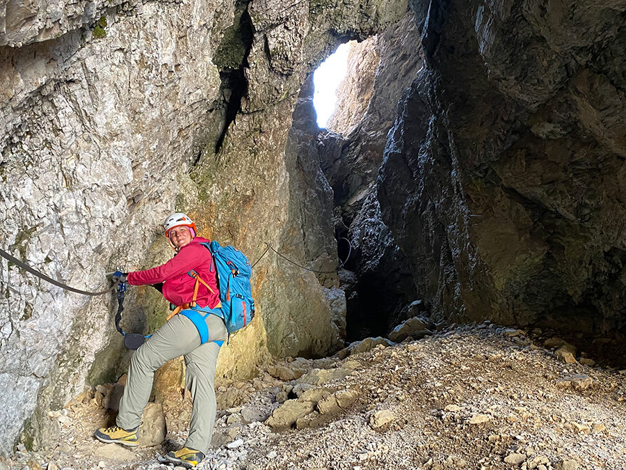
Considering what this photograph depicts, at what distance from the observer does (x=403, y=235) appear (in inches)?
530

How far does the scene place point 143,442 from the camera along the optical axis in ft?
15.8

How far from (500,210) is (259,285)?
4.60 metres

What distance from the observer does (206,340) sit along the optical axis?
4464mm

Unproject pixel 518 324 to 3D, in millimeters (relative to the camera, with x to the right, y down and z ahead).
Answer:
(3583, 1551, 8466)

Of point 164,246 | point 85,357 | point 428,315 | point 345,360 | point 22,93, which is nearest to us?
point 22,93

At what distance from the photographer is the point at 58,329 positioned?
4.30 m

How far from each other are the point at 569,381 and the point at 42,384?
5558 millimetres

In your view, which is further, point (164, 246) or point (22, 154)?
point (164, 246)

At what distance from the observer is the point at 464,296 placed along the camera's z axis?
384 inches

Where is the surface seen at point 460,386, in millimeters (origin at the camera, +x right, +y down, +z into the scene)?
(1695, 1730, 5588)

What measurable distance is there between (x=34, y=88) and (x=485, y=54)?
619 centimetres

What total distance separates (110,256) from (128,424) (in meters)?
1.59

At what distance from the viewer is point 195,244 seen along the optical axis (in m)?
4.55

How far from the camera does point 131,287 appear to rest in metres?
5.84

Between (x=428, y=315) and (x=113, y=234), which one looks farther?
(x=428, y=315)

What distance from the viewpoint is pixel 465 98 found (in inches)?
369

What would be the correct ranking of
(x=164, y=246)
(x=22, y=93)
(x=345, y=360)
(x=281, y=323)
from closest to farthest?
(x=22, y=93) < (x=164, y=246) < (x=345, y=360) < (x=281, y=323)

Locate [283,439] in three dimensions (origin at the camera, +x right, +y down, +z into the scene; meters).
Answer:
(-0.29, 1.99, 4.79)

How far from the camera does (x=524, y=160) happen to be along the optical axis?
8193 millimetres

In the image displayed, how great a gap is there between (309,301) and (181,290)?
4.97 metres

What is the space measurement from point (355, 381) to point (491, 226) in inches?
179
